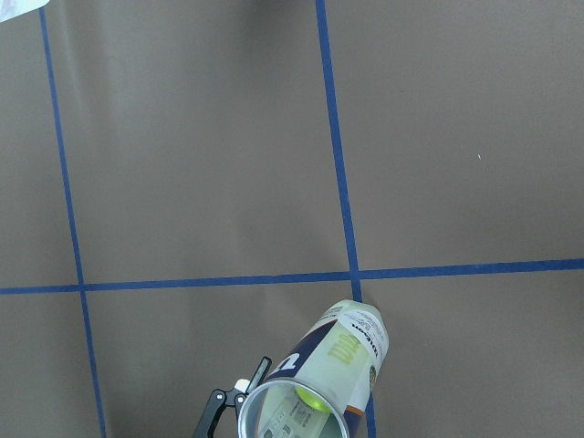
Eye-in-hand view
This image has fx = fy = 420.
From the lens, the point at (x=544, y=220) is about 15.6 inches away.
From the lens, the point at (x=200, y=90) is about 20.2 inches away.
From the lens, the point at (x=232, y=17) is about 19.2 inches away.
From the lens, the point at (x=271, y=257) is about 19.6 inches away.
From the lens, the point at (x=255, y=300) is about 20.1 inches away.
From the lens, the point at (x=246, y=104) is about 19.4 inches away.
